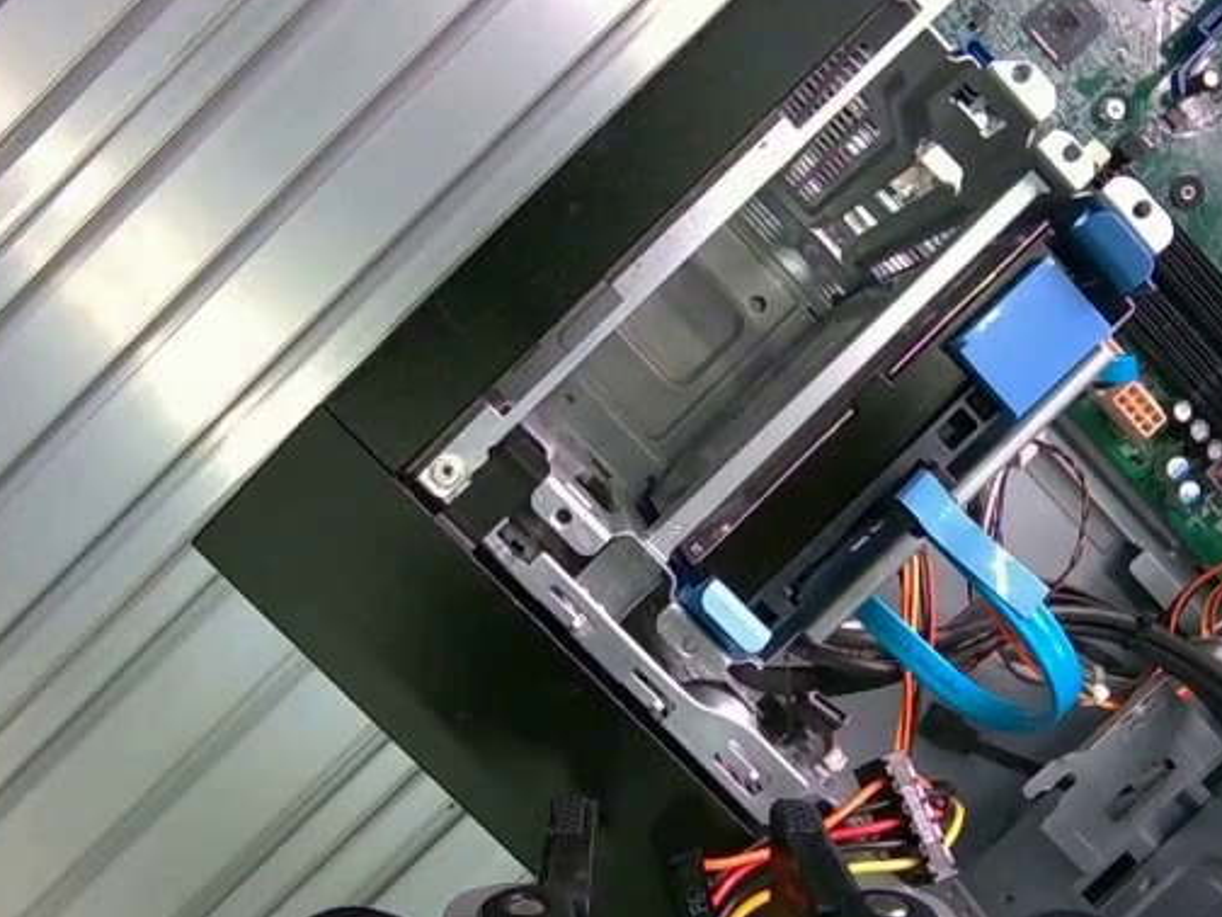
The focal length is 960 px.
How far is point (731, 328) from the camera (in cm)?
34.1
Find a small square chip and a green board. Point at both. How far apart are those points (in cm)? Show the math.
Small square chip: pixel (1068, 23), depth ≈ 32.2 cm
Green board: pixel (1218, 141), depth ≈ 32.8 cm
Gap in the image plane ≈ 6.7 cm
Depth gap = 32.8 − 32.2 = 0.6 cm
Total distance = √(gap in the image plane² + depth gap²) = √(6.7² + 0.6²) = 6.7 cm
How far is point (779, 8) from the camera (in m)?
0.168
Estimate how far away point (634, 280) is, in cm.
17.7
